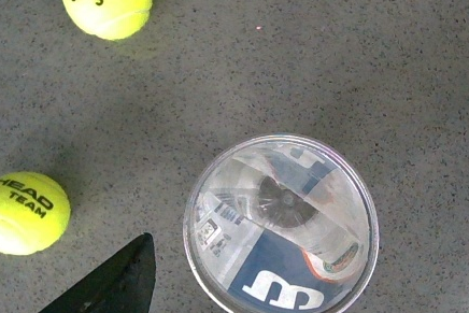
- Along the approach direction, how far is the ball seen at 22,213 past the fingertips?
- approximately 17.7 centimetres
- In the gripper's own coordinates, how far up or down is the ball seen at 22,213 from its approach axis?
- 12.2 centimetres down
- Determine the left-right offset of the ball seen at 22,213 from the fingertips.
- 20.4 centimetres left
